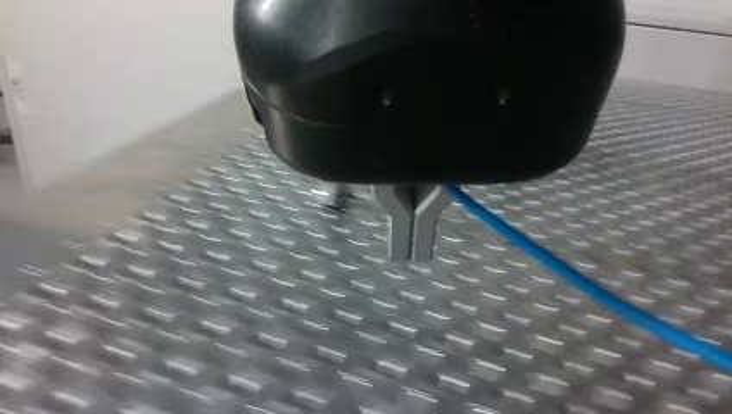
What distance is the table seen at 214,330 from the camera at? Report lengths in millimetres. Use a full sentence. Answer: Relative to the camera, the table seen at 214,330 sits at a depth of 172 mm.
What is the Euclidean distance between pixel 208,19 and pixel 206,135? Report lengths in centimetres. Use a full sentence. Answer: A string stretched from pixel 208,19 to pixel 206,135 would measure 96.8 cm.
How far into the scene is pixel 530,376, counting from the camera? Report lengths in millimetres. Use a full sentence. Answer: In camera coordinates, pixel 530,376 has a depth of 170 mm.
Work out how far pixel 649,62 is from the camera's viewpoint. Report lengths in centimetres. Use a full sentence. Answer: Relative to the camera, pixel 649,62 sits at a depth of 103.6 cm.
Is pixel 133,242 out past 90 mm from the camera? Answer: Yep.
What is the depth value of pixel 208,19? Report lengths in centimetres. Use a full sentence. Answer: The estimated depth of pixel 208,19 from the camera is 117.3 cm.
